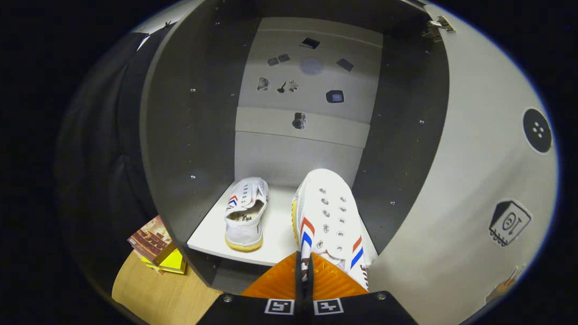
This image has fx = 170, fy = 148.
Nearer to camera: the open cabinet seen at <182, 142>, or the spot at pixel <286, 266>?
The spot at pixel <286, 266>, I think.

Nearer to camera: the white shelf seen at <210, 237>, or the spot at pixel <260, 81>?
The white shelf seen at <210, 237>, I think.

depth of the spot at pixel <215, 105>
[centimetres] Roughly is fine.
It's roughly 31 cm from the lens.

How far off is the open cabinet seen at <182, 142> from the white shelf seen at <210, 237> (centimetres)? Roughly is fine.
Approximately 18 cm.

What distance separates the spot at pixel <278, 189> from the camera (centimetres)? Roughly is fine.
I'd say 47 cm.

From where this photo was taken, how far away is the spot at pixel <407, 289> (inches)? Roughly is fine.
Around 5 in.

